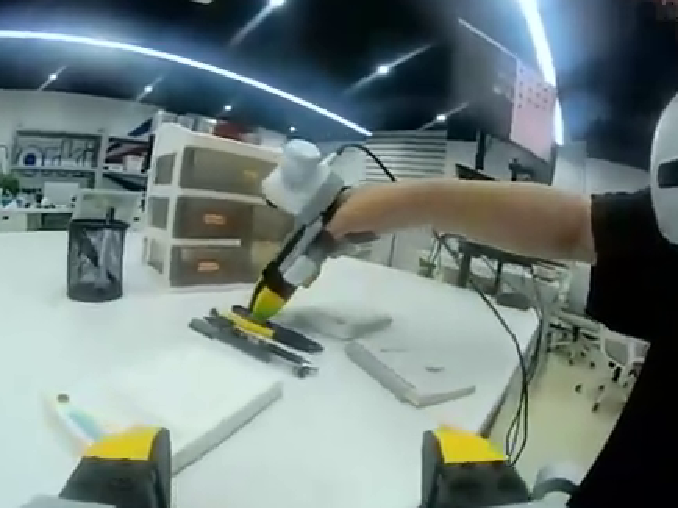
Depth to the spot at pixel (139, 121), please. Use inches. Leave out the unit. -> 177.9
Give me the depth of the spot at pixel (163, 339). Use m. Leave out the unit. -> 0.269
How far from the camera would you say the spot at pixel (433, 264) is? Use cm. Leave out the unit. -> 256.6
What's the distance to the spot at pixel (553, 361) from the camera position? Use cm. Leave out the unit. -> 269.0
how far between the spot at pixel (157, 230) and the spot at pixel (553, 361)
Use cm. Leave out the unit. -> 350.9
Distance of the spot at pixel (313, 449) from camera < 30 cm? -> yep
